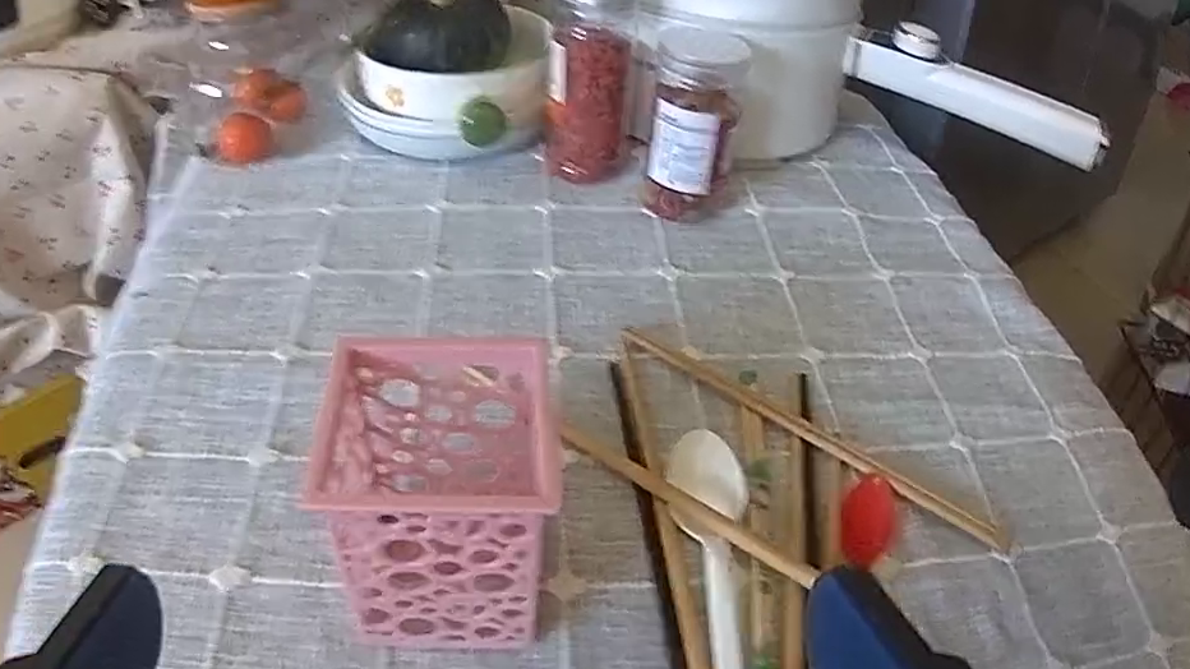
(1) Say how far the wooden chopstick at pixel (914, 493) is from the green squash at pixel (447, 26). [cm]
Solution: That's roughly 42.4 centimetres.
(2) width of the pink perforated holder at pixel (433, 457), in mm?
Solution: Looks like 78 millimetres.
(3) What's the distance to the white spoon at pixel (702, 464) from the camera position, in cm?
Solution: Maybe 34.3 centimetres.
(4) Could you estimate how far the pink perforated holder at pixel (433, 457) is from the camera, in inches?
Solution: 11.3 inches from the camera.
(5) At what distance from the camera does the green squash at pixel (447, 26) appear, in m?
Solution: Roughly 0.524 metres from the viewpoint.
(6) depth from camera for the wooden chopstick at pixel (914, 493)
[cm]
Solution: I'd estimate 32.7 centimetres.
